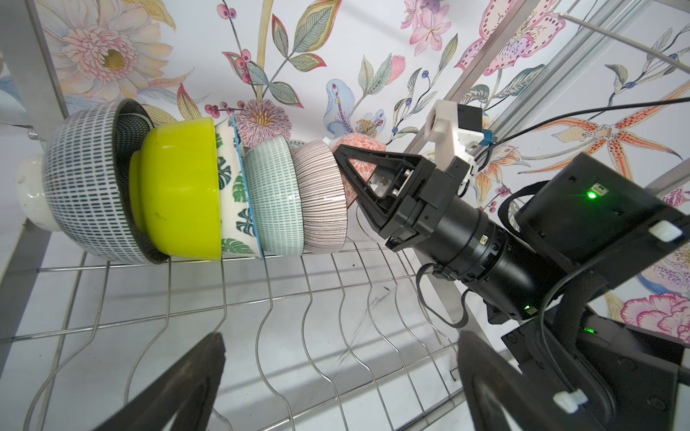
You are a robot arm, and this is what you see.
Along the gripper's pointing direction, the lime-green bowl at (173, 166) lies ahead of the fingertips by four inches.
Relative to my fingers, the lime-green bowl at (173, 166) is on my left.
